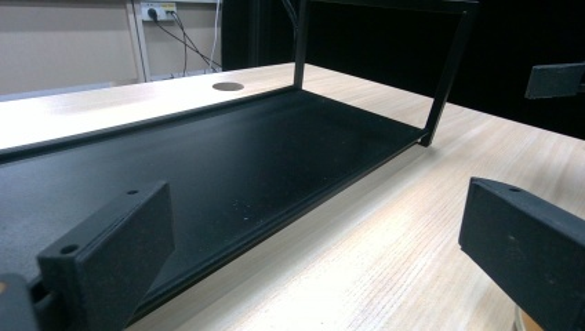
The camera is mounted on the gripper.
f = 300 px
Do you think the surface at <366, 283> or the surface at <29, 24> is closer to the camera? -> The surface at <366, 283>.
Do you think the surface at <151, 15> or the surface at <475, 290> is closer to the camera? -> The surface at <475, 290>.
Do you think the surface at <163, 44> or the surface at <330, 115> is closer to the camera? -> The surface at <330, 115>.
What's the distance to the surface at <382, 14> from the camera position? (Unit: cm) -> 108.2 centimetres.
